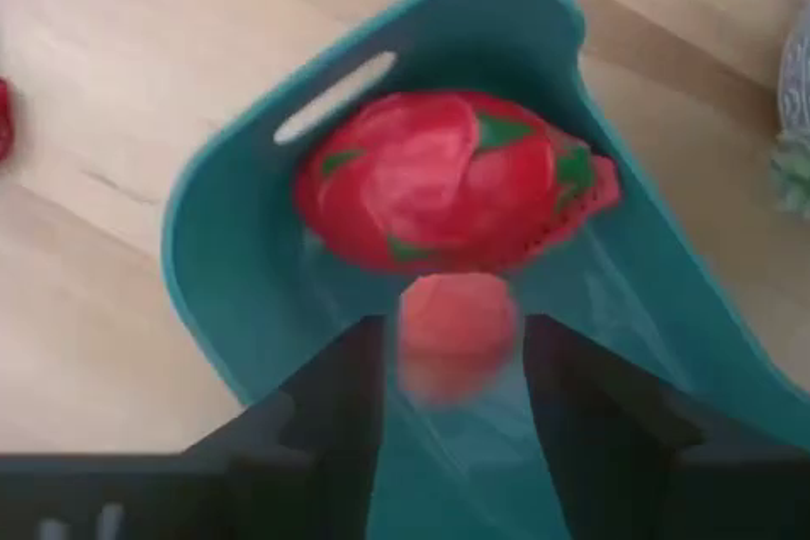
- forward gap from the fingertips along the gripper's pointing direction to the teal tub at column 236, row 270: 2.6 cm.
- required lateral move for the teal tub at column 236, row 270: Left.
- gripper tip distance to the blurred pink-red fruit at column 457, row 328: 0.8 cm.
